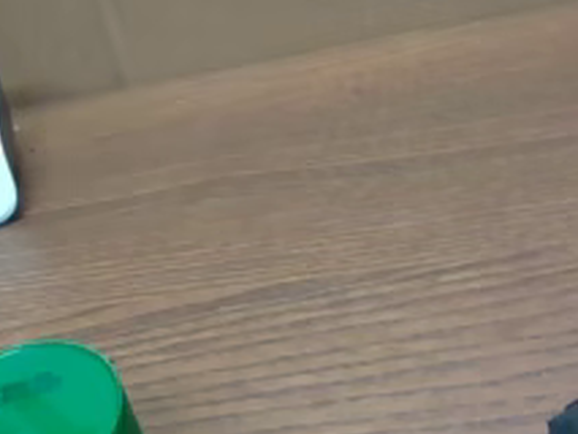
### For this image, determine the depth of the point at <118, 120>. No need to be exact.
Estimated at 600 mm.

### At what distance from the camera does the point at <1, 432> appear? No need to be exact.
Approximately 247 mm.

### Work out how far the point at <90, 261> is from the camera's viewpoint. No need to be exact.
Estimated at 460 mm.

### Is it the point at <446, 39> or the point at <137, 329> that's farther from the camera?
I think the point at <446, 39>.

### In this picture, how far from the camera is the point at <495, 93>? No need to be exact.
Depth: 528 mm.

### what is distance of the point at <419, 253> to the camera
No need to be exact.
That's 418 mm.

